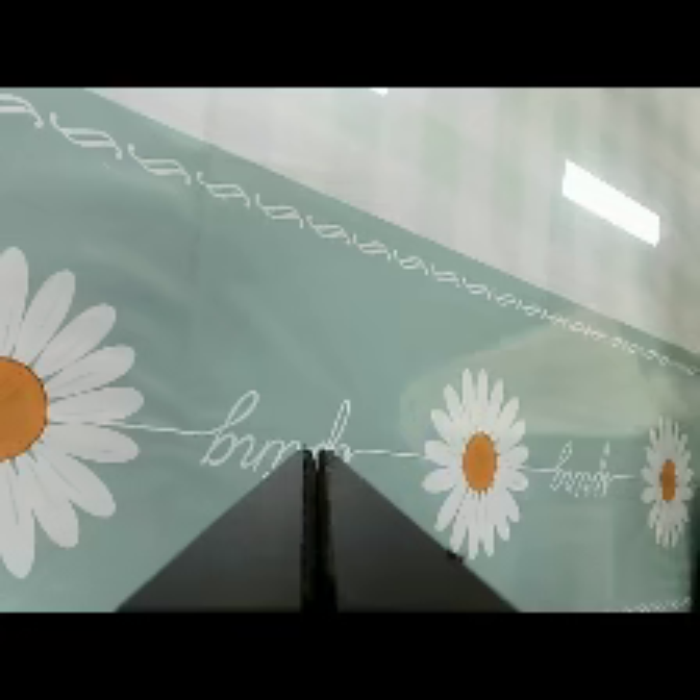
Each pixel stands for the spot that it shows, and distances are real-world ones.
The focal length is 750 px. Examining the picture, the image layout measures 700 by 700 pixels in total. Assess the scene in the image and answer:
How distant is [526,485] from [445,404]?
0.109 m

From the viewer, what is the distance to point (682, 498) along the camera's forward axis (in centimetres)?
72.3

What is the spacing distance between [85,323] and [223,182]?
9.8cm

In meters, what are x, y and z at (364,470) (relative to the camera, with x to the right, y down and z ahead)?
(0.021, 0.059, 0.409)

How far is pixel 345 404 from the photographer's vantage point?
0.401 m

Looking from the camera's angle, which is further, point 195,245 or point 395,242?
point 395,242

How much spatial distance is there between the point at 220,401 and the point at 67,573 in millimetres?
98

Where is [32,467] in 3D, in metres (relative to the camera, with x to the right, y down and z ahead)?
(-0.110, 0.039, 0.281)

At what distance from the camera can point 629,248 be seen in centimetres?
66.2

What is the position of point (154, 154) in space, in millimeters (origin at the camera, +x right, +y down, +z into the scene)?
(-74, -90, 324)

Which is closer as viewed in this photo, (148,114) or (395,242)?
(148,114)

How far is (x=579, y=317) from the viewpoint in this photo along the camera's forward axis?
590mm

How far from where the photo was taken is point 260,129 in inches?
14.46

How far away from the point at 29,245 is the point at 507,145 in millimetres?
358

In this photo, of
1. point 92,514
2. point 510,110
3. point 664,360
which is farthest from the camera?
point 664,360

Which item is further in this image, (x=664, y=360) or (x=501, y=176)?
(x=664, y=360)

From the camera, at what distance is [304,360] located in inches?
15.01

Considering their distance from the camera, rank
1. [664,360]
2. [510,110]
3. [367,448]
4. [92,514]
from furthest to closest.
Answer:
[664,360]
[510,110]
[367,448]
[92,514]

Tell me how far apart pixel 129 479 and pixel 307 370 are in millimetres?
112

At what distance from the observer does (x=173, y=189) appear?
331 mm

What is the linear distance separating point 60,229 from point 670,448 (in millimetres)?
608

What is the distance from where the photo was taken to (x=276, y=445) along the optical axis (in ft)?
1.199

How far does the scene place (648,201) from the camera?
0.696 m
